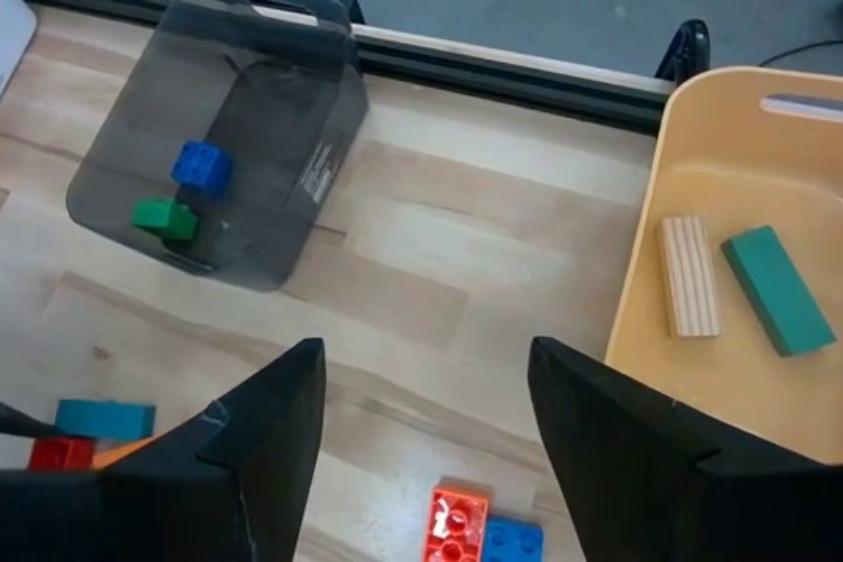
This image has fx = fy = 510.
If someone blew on the green block at column 776, row 291 from the side facing away from the middle of the photo, which way would it drift in the image, left or right?

Left.

If you stood in front of the camera, facing it, which way, left or right, would you turn your head to look straight at the blue block at column 103, row 420?

Right.

Sliding the green block at column 776, row 291 straight sideways out of the frame, which way is the longer trip, right or left?

Left.

If the blue block at column 103, row 420 were pushed to the left in the image, would it end up nearer the photo's centre?

No.

From the camera's view, which of left or right makes the statement 'the red block at column 61, row 453 lies to the ___ of the wooden block at column 686, row 256' true?

Left.

From the camera's view, the wooden block at column 686, row 256 is not on which side of the red block at column 61, row 453: right or left?

Left.

